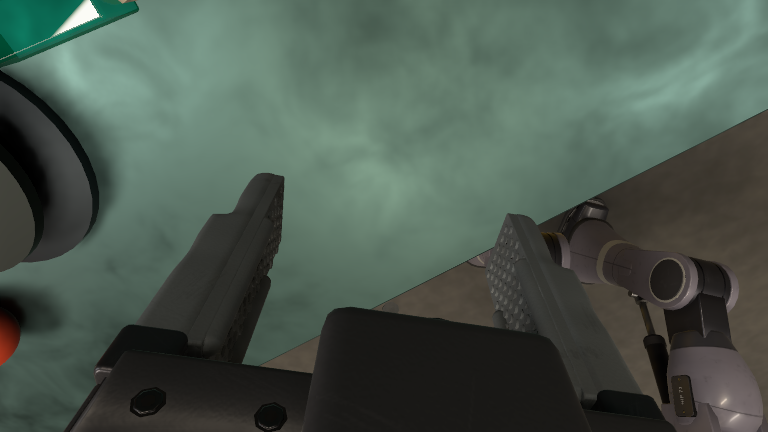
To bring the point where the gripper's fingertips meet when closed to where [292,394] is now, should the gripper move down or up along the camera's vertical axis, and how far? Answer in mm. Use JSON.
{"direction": "down", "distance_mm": 24}

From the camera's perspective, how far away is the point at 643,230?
1.243 metres

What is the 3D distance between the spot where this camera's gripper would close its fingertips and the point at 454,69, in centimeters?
12.8

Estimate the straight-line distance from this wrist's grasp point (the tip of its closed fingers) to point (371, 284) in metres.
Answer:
0.179

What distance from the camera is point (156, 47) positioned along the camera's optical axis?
0.794ft

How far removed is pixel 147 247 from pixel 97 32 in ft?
0.488

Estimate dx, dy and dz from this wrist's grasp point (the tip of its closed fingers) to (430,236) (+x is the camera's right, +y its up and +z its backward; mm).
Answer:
(31, -11, -147)

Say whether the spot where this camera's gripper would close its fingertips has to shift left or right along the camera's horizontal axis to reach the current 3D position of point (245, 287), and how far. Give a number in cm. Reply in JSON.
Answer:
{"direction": "left", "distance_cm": 3.6}

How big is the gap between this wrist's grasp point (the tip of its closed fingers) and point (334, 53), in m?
0.130

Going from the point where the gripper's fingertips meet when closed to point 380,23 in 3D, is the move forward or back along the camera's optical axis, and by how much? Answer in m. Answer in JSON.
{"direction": "forward", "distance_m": 0.074}

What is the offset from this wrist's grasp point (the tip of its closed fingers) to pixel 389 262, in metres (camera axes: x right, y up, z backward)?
(0.002, -0.031, -0.161)

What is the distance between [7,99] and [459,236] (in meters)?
0.291

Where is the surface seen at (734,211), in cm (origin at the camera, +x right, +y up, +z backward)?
(98.3, 1.3, -120.2)

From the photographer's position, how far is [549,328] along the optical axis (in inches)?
4.20

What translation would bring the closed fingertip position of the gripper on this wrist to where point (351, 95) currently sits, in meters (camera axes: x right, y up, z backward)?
(-0.022, 0.075, -0.095)

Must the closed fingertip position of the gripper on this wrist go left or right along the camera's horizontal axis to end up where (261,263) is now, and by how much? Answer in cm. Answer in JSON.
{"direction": "left", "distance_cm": 3.9}

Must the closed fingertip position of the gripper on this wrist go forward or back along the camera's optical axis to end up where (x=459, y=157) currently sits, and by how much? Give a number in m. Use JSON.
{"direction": "forward", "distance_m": 0.115}

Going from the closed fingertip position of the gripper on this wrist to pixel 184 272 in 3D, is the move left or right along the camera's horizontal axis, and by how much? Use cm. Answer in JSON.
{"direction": "left", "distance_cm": 4.9}

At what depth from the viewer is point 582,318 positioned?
0.361 feet

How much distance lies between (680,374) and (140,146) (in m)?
0.855
